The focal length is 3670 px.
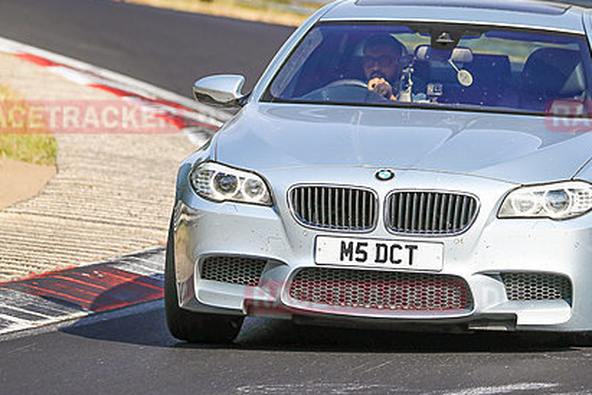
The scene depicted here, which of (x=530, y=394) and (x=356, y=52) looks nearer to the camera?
(x=530, y=394)

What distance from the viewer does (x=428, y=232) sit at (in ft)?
52.0

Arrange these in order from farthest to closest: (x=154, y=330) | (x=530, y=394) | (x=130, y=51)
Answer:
1. (x=130, y=51)
2. (x=154, y=330)
3. (x=530, y=394)

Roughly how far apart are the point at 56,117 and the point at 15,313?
50.4ft

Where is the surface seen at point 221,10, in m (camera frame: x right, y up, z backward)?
(-1.17, 2.92, -57.48)

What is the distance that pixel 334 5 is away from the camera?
19724 millimetres

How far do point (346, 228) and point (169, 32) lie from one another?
33363 mm

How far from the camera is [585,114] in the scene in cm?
1812

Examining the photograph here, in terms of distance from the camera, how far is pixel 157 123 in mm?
33849

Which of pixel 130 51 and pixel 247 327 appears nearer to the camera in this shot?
pixel 247 327

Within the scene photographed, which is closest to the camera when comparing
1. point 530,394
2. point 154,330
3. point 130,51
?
point 530,394

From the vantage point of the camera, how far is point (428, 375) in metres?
15.6

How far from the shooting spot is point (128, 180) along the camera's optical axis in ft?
90.6

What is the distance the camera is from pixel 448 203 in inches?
626

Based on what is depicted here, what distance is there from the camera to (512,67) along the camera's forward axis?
18706 mm

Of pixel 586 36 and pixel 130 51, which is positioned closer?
pixel 586 36

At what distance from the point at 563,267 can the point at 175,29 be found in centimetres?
3408

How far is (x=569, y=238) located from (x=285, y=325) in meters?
2.46

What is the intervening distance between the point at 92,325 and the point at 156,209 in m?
7.53

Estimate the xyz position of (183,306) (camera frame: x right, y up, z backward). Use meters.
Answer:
(-0.50, -0.49, -16.53)

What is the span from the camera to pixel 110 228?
77.6ft

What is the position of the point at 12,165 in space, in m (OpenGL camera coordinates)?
(-2.20, 0.25, -28.50)

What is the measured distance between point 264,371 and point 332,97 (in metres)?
2.87
